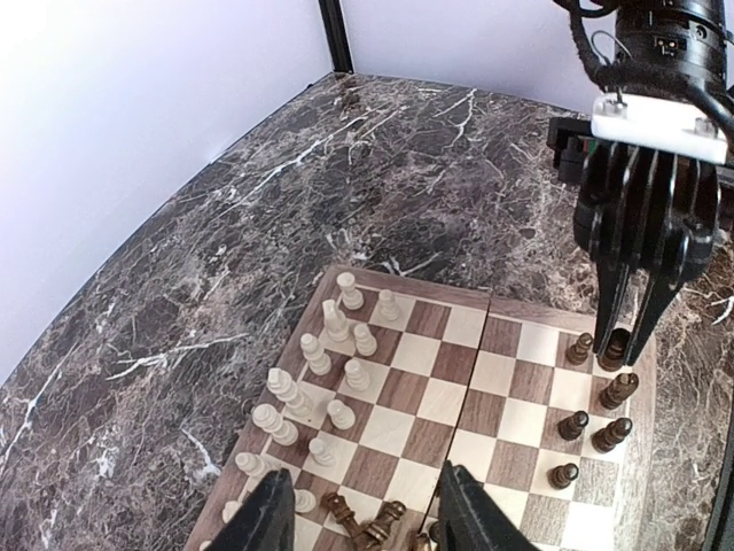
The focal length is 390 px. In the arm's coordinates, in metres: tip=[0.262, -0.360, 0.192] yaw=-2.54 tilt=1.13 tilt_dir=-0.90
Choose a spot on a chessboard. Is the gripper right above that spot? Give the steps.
Chessboard: at (475, 383)
Spot straight below the gripper: (406, 525)
Offset right in the image ≈ 0.054 m
Offset up in the image ≈ 0.091 m
Image right, in the arm's axes = (cos(yaw), sin(yaw)) = (cos(-2.54), sin(-2.54)) = (-0.824, -0.566)
Image up, in the arm's axes = (-sin(yaw), cos(yaw)) = (0.566, -0.824)
Move = offset right × image right + offset up × image up = 0.054 × (-0.824, -0.566) + 0.091 × (0.566, -0.824) = (0.007, -0.106) m
Target = tip + move = (0.262, -0.360) + (0.007, -0.106) = (0.269, -0.466) m
Length of the move = √(0.007² + (-0.106)²) = 0.106 m
Lined up (within 0.02 m)? 0.106 ≥ 0.02, so no
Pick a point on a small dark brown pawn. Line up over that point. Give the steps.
Small dark brown pawn: at (625, 383)
Spot straight below the gripper: (406, 525)
Offset right in the image ≈ 0.146 m
Offset up in the image ≈ 0.059 m
Image right, in the arm's axes = (cos(yaw), sin(yaw)) = (cos(-2.54), sin(-2.54)) = (-0.824, -0.566)
Image up, in the arm's axes = (-sin(yaw), cos(yaw)) = (0.566, -0.824)
Move = offset right × image right + offset up × image up = 0.146 × (-0.824, -0.566) + 0.059 × (0.566, -0.824) = (-0.087, -0.131) m
Target = tip + move = (0.262, -0.360) + (-0.087, -0.131) = (0.175, -0.491) m
Length of the move = √((-0.087)² + (-0.131)²) = 0.157 m
Lined up to begin with (within 0.02 m)? 0.157 ≥ 0.02, so no
